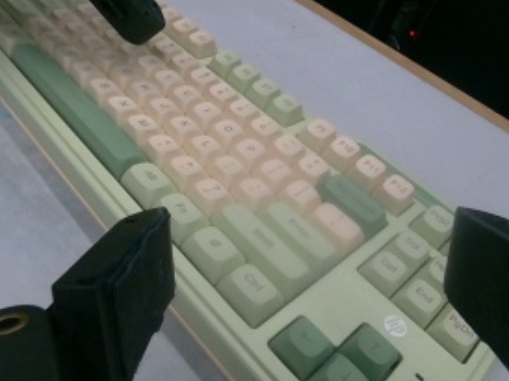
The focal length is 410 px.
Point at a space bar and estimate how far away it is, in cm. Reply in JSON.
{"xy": [112, 147], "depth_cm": 19.0}
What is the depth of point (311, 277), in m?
0.170
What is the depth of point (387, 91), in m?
0.398
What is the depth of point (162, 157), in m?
0.195
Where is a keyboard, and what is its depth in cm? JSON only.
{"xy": [313, 229], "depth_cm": 18.5}
